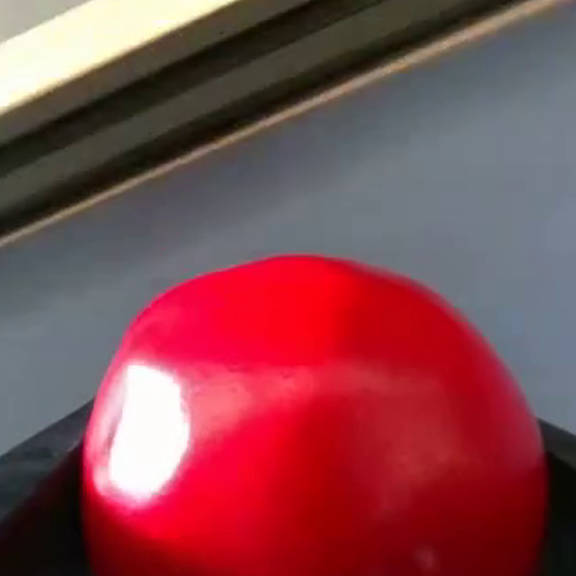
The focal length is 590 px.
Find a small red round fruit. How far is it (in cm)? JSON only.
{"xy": [312, 440], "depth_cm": 6.5}
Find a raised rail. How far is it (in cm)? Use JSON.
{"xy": [22, 153], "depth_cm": 13.1}
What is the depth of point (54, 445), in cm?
8.4
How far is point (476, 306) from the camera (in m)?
0.136
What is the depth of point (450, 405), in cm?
6.8
